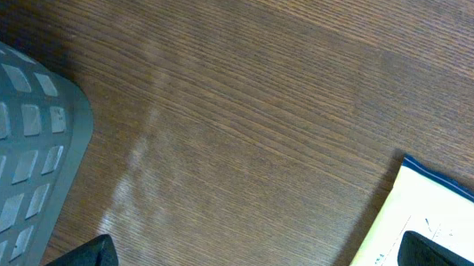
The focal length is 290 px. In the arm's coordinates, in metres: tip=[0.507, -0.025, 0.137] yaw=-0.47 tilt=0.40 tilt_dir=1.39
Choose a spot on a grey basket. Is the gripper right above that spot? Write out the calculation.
Grey basket: pixel (32, 108)
Where the gripper would land: (278, 175)
Error right in the image ≈ -0.148 m
Error up in the image ≈ 0.050 m
Image right, in the arm's axes = (cos(yaw), sin(yaw)) = (cos(-0.47), sin(-0.47)) = (0.892, -0.453)
Image up, in the arm's axes = (-sin(yaw), cos(yaw)) = (0.453, 0.892)
Move = error right * image right + error up * image up = -0.148 * (0.892, -0.453) + 0.050 * (0.453, 0.892) = (-0.109, 0.112) m
Goal = tip + move = (0.507, -0.025) + (-0.109, 0.112) = (0.398, 0.087) m
Distance to move = sqrt((-0.109)^2 + 0.112^2) = 0.156 m
Lined up (within 0.02 m)? 0.156 >= 0.02, so no
